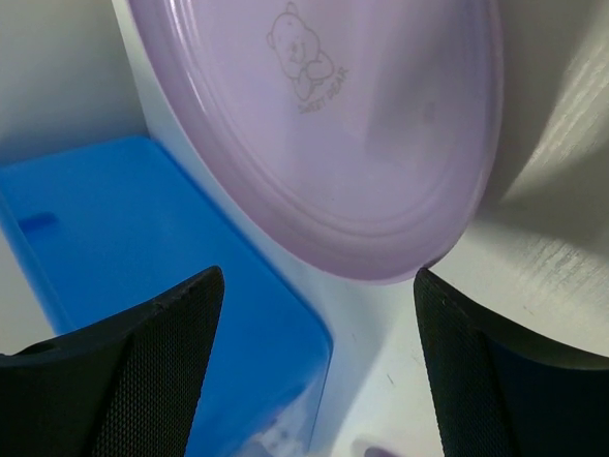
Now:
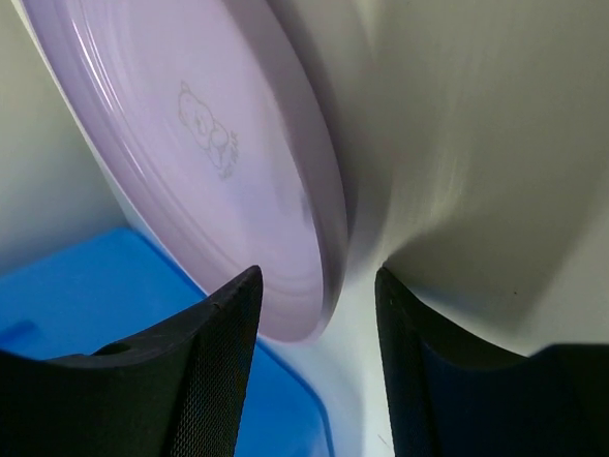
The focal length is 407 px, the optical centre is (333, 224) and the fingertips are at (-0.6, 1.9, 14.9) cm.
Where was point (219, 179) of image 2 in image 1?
[298, 111]
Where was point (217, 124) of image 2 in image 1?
[323, 55]
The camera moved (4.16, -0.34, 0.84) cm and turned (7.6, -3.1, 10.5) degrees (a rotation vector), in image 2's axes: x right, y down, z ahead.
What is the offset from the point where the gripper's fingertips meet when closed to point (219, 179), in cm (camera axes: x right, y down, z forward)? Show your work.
Same point in image 1: (298, 111)
Lens distortion: small
With the camera's turn undone = (298, 111) rotated by (-7.6, 3.1, -10.5) degrees = (306, 173)
Disparity in x = 306 − 219 = 87 px
Pixels from centre = 306 − 333 = -27 px
Depth = (focal length × move right − pixels from centre × move ahead) / disparity = (407 × 4.16 − (-27) × 0.84) / 87 = (1693.12 − (-22.68)) / 87 = 1715.8 / 87 = 19.7 cm
Right of the camera = (x − centre x) × depth / focal length = (219 − 333) × 19.7 / 407 = -5.5 cm
Down from the camera = (y − centre y) × depth / focal length = (179 − 224) × 19.7 / 407 = -2.2 cm
Offset = (right, down, depth) − fingertips = (-5.5, -2.2, 19.7) − (-0.6, 1.9, 14.9) = (-4.9, -4.1, 4.8) cm
Is that point where the fingertips would close? no
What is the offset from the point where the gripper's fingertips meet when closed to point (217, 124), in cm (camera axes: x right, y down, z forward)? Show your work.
Same point in image 1: (323, 55)
Lens distortion: small
With the camera's turn undone = (323, 55) rotated by (-7.6, 3.1, -10.5) degrees = (320, 118)
Disparity in x = 320 − 217 = 103 px
Pixels from centre = 320 − 333 = -13 px
Depth = (focal length × move right − pixels from centre × move ahead) / disparity = (407 × 4.16 − (-13) × 0.84) / 103 = (1693.12 − (-10.92)) / 103 = 1704.04 / 103 = 16.5 cm
Right of the camera = (x − centre x) × depth / focal length = (217 − 333) × 16.5 / 407 = -4.7 cm
Down from the camera = (y − centre y) × depth / focal length = (124 − 224) × 16.5 / 407 = -4.1 cm
Offset = (right, down, depth) − fingertips = (-4.7, -4.1, 16.5) − (-0.6, 1.9, 14.9) = (-4.1, -6.0, 1.6) cm
Is that point where the fingertips would close? no
